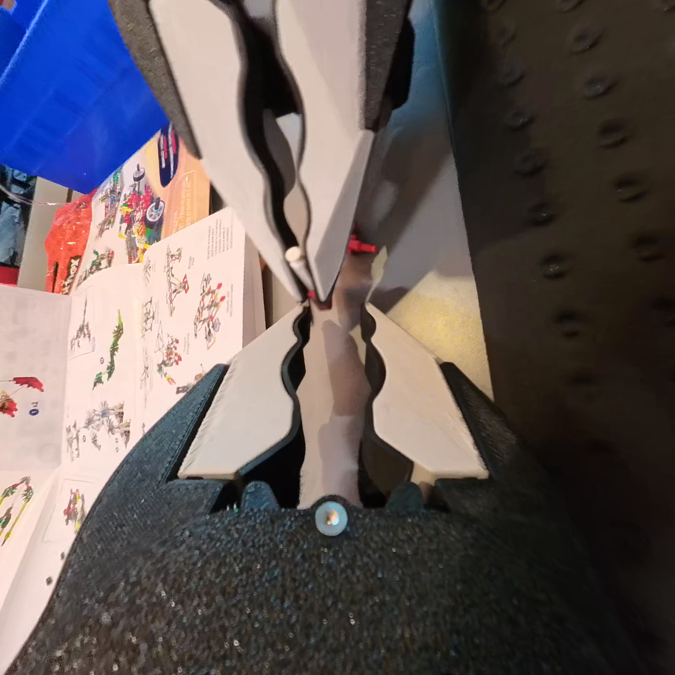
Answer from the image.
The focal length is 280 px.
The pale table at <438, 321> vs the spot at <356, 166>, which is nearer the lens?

the spot at <356, 166>

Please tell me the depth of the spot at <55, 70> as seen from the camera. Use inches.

approx. 9.3 inches

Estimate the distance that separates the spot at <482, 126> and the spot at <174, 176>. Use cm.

approx. 25.5 centimeters

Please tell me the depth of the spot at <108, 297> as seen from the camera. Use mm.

approx. 264 millimeters

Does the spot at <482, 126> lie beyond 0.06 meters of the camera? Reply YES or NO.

YES

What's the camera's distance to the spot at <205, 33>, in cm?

approx. 8.4 centimeters

